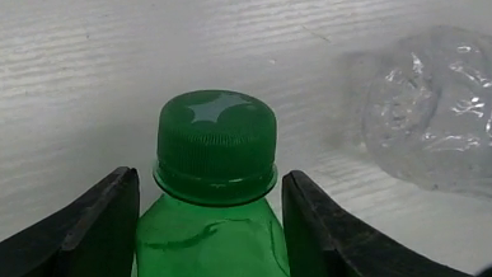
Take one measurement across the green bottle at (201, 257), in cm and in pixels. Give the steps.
True span ≈ 3.9 cm
Opposite edges: (137, 253), (286, 264)
Apparent span = √((286 - 137)² + (264 - 253)²) = 149 px
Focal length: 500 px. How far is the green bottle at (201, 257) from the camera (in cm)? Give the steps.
Distance from the camera = focal length · true span / apparent span = 500 · 3.9 / 149 = 13.1 cm
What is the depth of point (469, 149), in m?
0.180
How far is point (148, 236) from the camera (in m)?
0.127
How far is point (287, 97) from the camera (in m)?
0.214
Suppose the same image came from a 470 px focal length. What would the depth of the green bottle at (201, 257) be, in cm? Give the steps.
Distance from the camera = focal length · true span / apparent span = 470 · 3.9 / 149 = 12.3 cm
